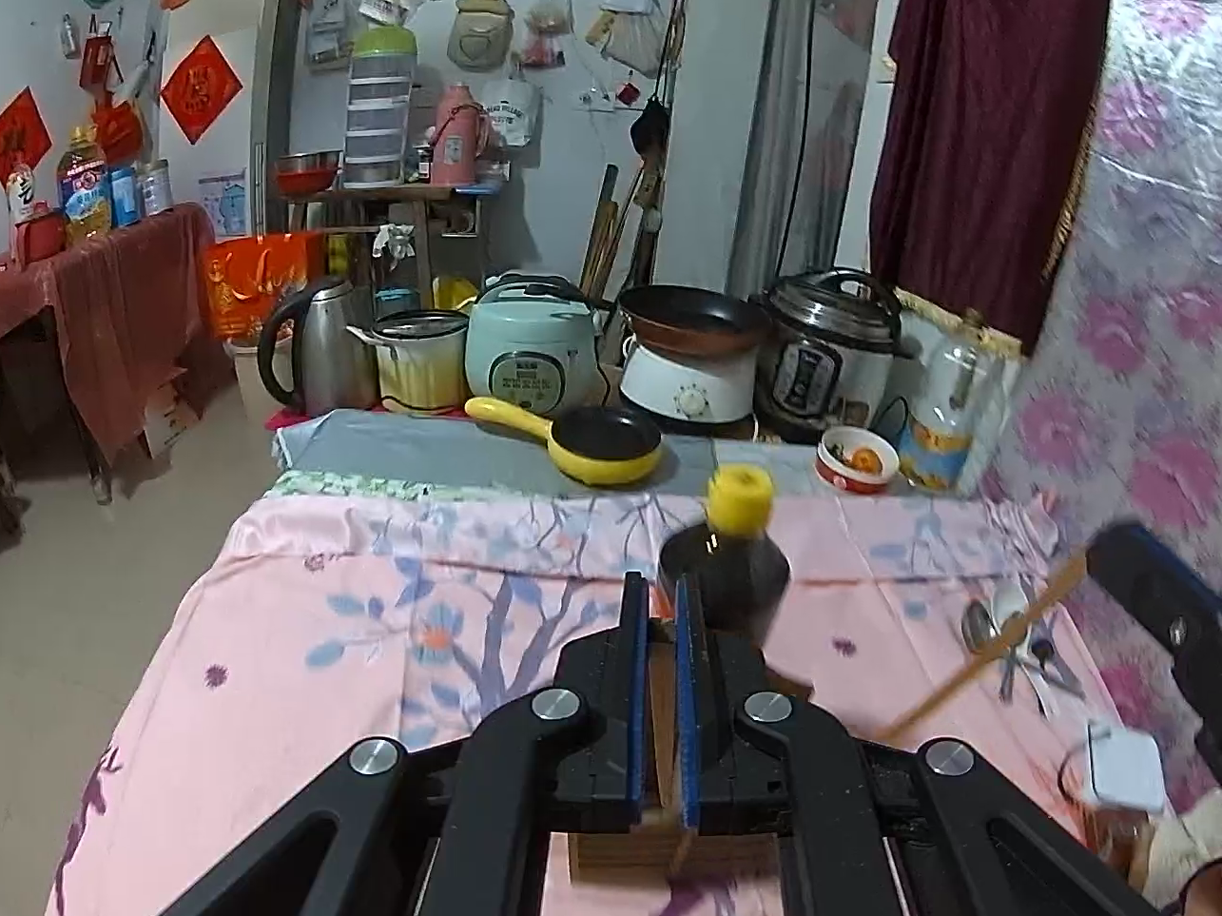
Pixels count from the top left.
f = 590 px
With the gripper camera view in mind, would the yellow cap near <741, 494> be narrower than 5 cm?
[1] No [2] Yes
2

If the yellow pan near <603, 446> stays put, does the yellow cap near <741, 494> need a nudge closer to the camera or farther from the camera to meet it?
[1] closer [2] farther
2

